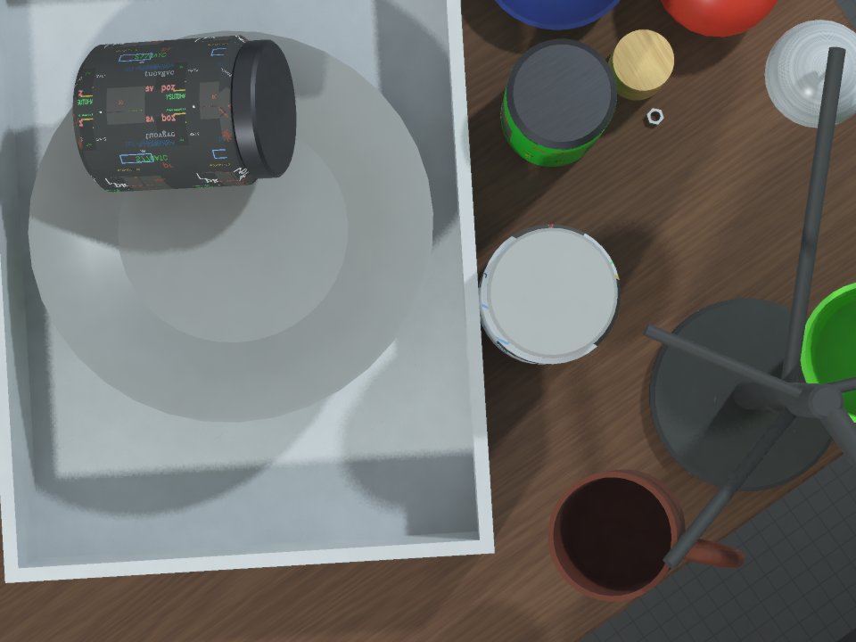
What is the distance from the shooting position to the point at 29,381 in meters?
1.413

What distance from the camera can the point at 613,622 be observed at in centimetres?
235.7

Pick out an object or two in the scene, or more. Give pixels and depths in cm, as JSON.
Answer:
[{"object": "cylinder", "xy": [641, 64], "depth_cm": 136.8}, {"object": "plate", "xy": [242, 259], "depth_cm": 135.8}]

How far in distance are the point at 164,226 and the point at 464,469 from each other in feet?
0.813

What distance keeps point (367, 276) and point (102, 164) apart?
17.9cm

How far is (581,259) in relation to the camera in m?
1.266

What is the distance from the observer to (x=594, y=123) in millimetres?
1295

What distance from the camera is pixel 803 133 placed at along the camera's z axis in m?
1.417

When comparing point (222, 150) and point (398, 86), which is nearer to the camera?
point (222, 150)

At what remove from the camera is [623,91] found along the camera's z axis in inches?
54.91

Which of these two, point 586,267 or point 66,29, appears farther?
point 66,29

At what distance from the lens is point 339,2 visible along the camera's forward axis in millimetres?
1417

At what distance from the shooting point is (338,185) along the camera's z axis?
1.368 metres

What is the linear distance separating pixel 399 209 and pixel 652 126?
184 mm

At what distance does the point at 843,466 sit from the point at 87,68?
1288 millimetres

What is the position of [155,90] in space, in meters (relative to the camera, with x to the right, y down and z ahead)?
(-0.158, -0.134, 1.271)

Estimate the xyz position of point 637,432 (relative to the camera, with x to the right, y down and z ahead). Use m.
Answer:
(0.136, 0.072, 1.413)
